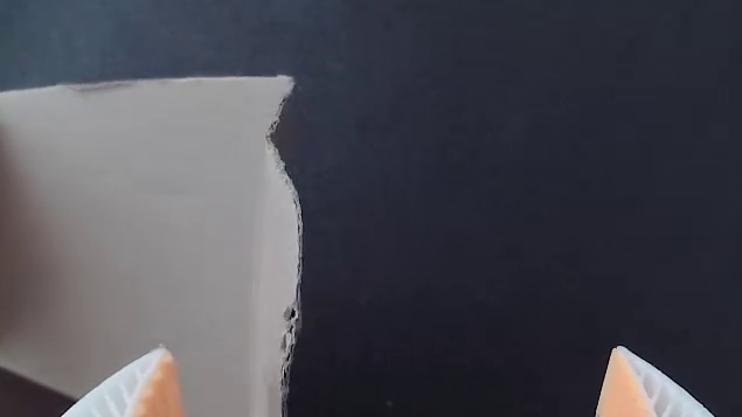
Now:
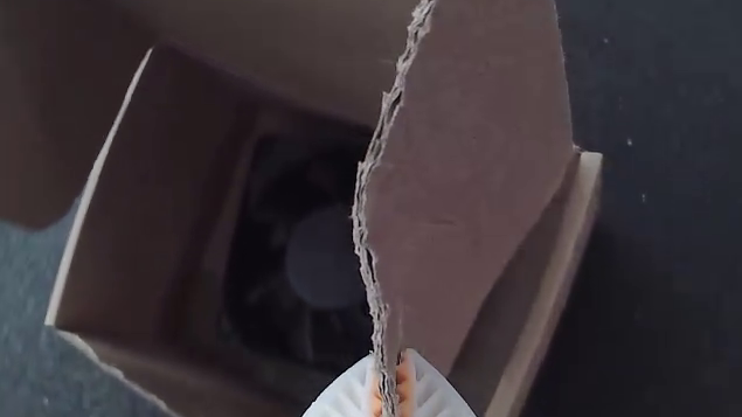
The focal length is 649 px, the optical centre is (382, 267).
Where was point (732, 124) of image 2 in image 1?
[499, 358]
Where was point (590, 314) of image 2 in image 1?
out of view
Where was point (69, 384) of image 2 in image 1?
out of view
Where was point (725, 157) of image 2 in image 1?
[491, 394]
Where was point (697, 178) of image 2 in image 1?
out of view
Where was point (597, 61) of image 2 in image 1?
[357, 320]
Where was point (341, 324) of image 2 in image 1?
out of view
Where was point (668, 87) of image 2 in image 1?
[429, 333]
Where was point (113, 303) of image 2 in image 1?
out of view
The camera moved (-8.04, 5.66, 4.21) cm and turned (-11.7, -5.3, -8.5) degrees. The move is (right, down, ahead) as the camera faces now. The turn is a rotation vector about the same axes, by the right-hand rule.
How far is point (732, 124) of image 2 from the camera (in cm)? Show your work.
In image 1: (499, 358)
Lens distortion: too large to triangulate
Estimated depth: about 24.2 cm
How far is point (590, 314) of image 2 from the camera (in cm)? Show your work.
In image 1: out of view, so can't triangulate
Estimated depth: about 25.1 cm
